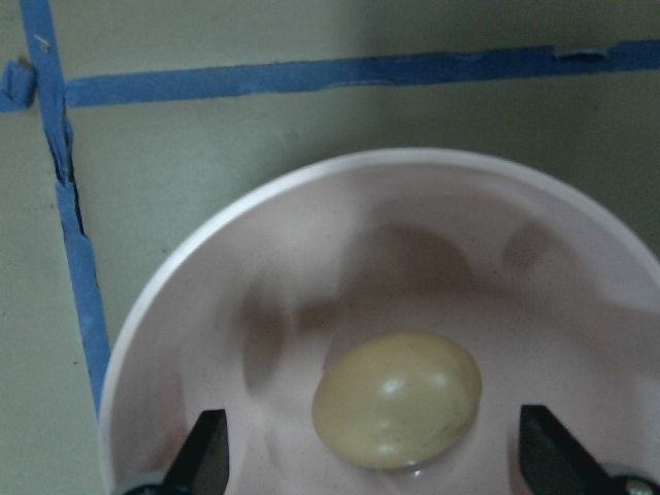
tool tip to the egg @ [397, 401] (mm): 16
